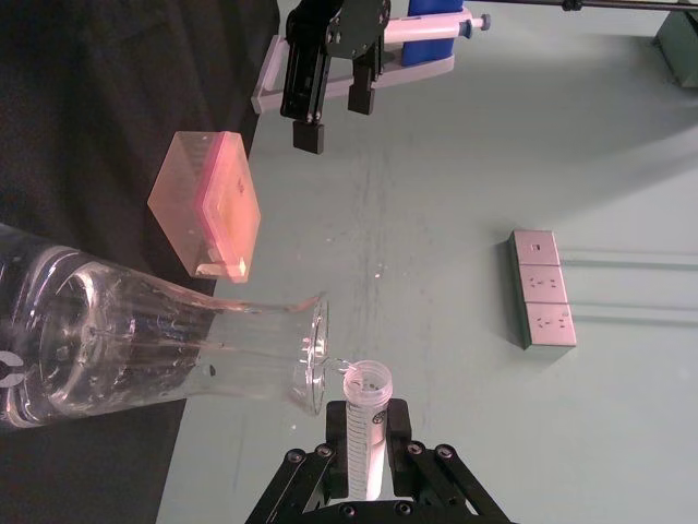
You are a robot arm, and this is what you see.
depth reading for the point at (248, 75): 53.9 centimeters
dist the test tube at pixel (363, 396) to the point at (517, 450): 68.6 centimeters
spatial distance the point at (137, 188) to the point at (86, 455): 18.1 centimeters
the test tube at pixel (363, 396) depth: 15.0 centimeters
closer to camera (the point at (111, 141) vs the point at (302, 216)): The point at (111, 141)
nearer of the point at (441, 366) and the point at (86, 455): The point at (86, 455)
the point at (137, 188) observed depth: 30.7 centimeters
camera depth of the point at (517, 450): 71.6 centimeters
